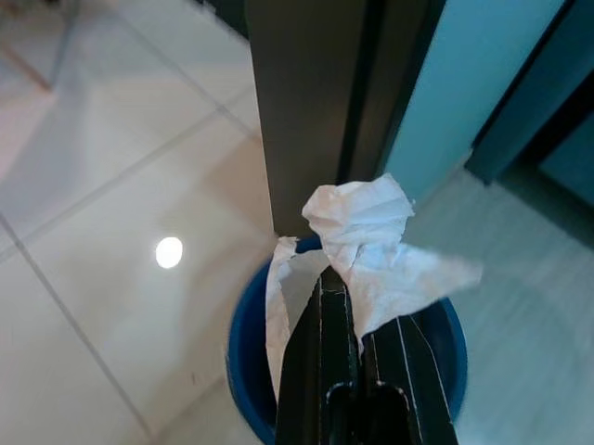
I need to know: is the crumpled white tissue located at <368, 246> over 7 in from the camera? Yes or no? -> no
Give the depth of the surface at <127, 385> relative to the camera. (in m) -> 0.718 m
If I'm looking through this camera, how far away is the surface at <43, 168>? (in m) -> 0.908 m
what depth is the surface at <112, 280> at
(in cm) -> 80.5 cm
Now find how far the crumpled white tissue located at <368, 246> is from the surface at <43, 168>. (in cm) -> 104.2 cm
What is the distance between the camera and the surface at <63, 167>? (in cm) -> 91.0 cm
